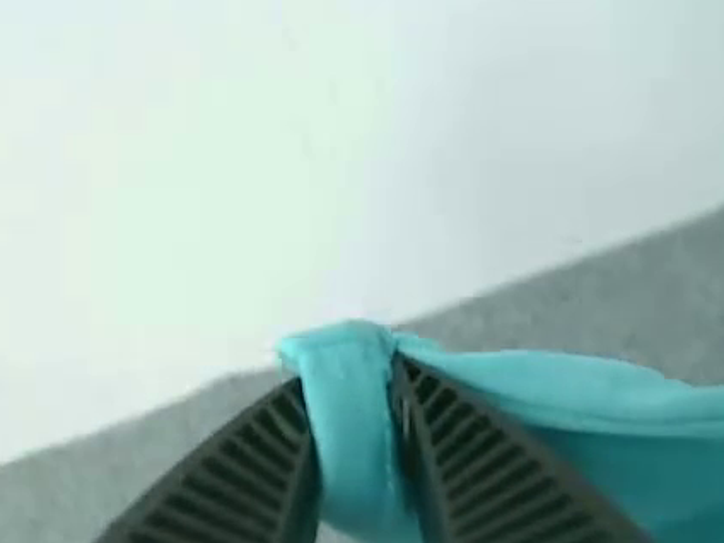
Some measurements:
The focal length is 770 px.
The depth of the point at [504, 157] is 51.8 cm.
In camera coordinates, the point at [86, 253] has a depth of 52.0 cm.
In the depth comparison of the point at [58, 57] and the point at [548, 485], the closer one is the point at [548, 485].
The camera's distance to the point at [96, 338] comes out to 56.2 cm.
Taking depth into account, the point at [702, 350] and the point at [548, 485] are 45.2 cm apart.
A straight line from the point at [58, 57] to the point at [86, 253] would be 14.0 cm long.
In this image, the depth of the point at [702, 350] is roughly 49.9 cm.
